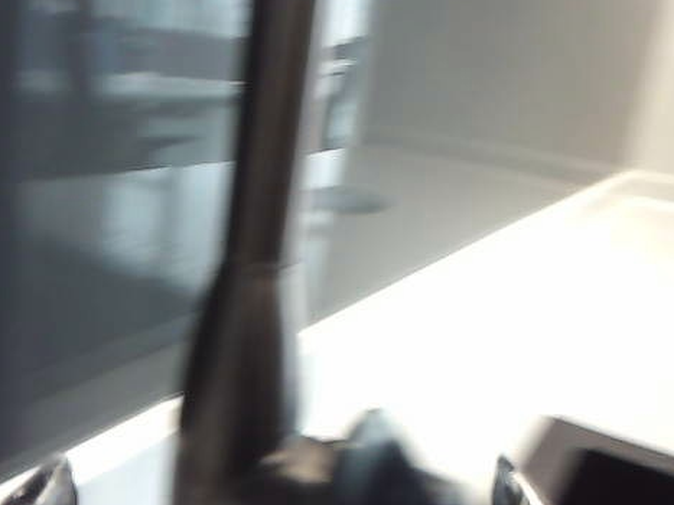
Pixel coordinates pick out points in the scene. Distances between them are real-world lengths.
how far apart the spot at pixel (x=491, y=201) and the spot at pixel (x=501, y=196)
Tell me briefly.
Just about 2.8cm.

distance from camera to the spot at pixel (x=501, y=196)? Tell me briefly.
That's 65.4cm.

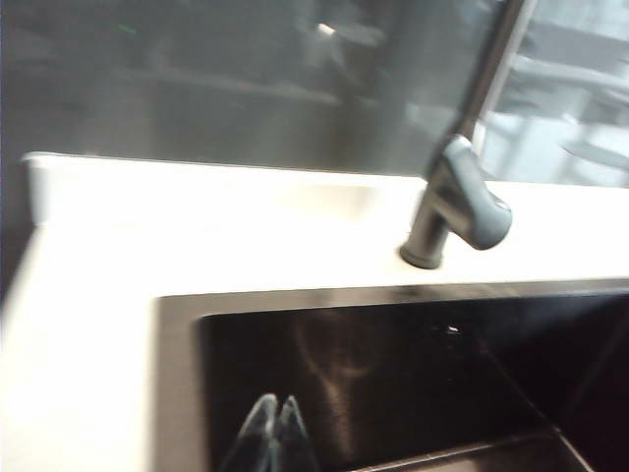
how far apart the spot at pixel (x=420, y=20) and the spot at pixel (x=554, y=374)
Tell me briefly.
Just about 38.6cm.

distance from camera to the spot at pixel (x=527, y=136)? Tell me briefly.
That's 52.0cm.

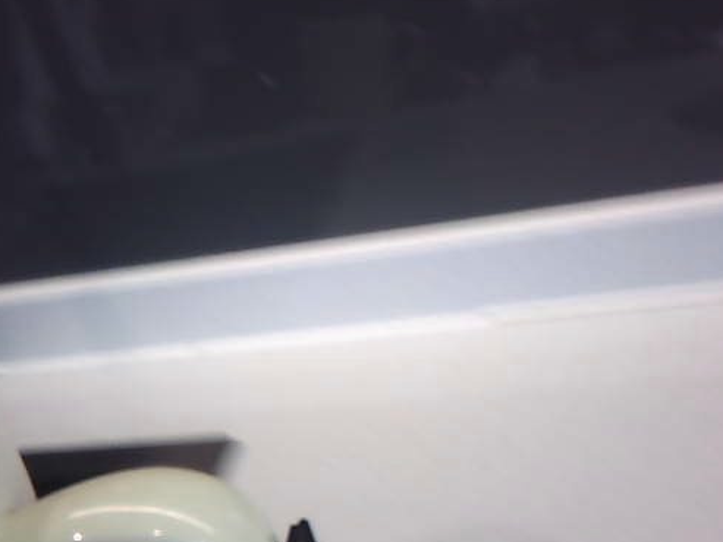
how far apart the spot at pixel (x=647, y=334) and the spot at pixel (x=148, y=25)
Tell me briefly.
Just about 33.0cm.

distance from camera to the spot at pixel (x=148, y=25)? Tell me briefly.
That's 38.8cm.

